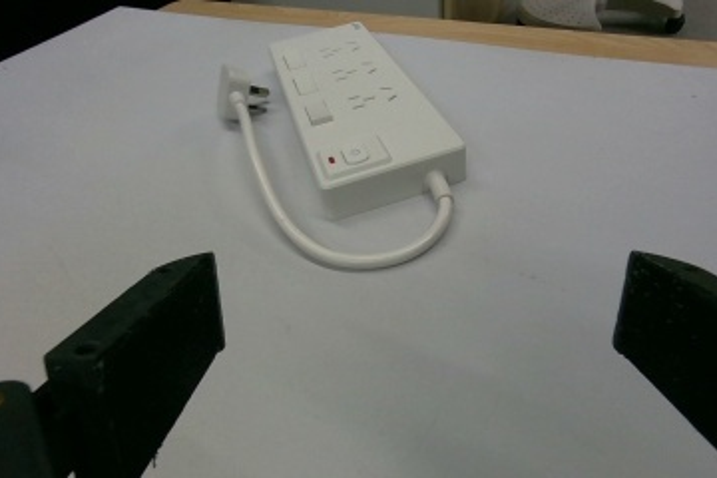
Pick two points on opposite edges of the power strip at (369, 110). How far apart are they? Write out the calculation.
Real size ≈ 8.4 cm
Endpoints: (300, 135), (421, 93)
Apparent size = √((421 - 300)² + (135 - 93)²) = 128 px
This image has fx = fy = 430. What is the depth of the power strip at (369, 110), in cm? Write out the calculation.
Distance from the camera = focal length · real size / apparent size = 430 · 8.4 / 128 = 28.2 cm
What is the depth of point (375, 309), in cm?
20.4
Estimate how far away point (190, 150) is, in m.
0.319
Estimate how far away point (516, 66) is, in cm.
34.7
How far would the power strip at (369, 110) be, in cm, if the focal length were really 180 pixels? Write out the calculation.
Distance from the camera = focal length · real size / apparent size = 180 · 8.4 / 128 = 11.8 cm
